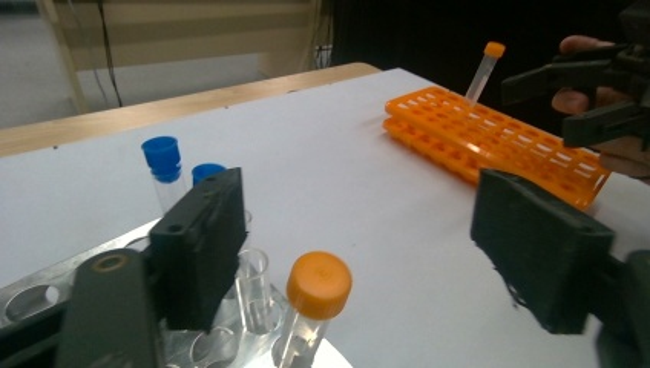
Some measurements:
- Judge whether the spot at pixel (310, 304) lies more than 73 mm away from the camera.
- yes
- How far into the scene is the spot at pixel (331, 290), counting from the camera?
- 10.7 cm
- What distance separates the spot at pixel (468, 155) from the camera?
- 36.8 cm
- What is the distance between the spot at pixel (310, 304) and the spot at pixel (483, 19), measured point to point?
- 126.2 cm
